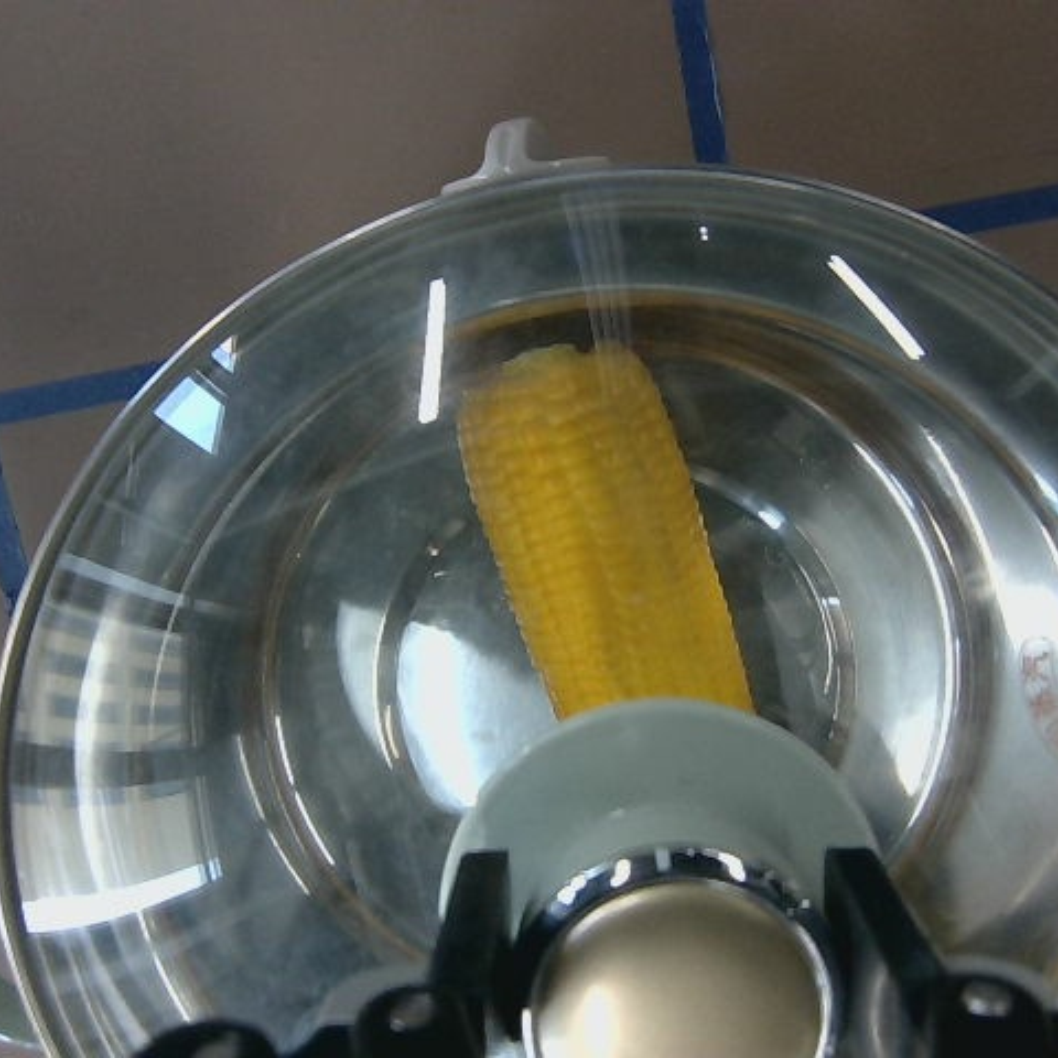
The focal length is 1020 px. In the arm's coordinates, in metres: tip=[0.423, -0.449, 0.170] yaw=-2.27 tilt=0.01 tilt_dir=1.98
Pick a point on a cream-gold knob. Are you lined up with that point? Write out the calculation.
Cream-gold knob: pixel (682, 970)
Going straight down, the gripper lands at: (666, 905)
Offset right in the image ≈ 0.000 m
Offset up in the image ≈ 0.004 m
Image right, in the arm's axes = (cos(yaw), sin(yaw)) = (cos(-2.27), sin(-2.27)) = (-0.644, -0.765)
Image up, in the arm's axes = (-sin(yaw), cos(yaw)) = (0.765, -0.644)
Move = offset right · image right + offset up · image up = 0.000 · (-0.644, -0.765) + 0.004 · (0.765, -0.644) = (0.003, -0.003) m
New position = tip + move = (0.423, -0.449) + (0.003, -0.003) = (0.426, -0.452) m
Distance to move = √(0.003² + (-0.003)²) = 0.004 m
Lined up (within 0.02 m)? 0.004 < 0.02, so yes
